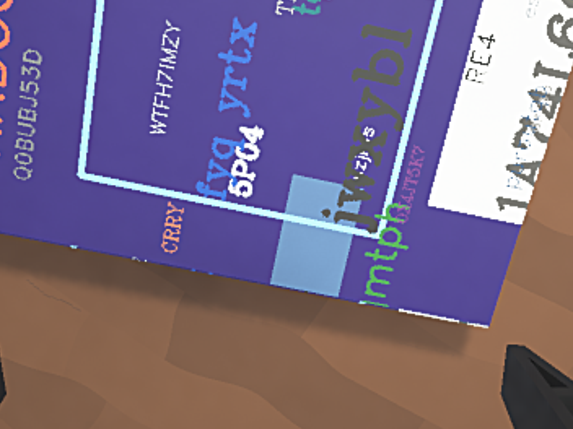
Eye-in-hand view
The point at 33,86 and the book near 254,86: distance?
59 millimetres
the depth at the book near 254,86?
176 millimetres
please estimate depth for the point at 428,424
234 millimetres
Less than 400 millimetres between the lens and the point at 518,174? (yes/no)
Yes
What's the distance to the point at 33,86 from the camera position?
179 millimetres
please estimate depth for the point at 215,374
232 millimetres
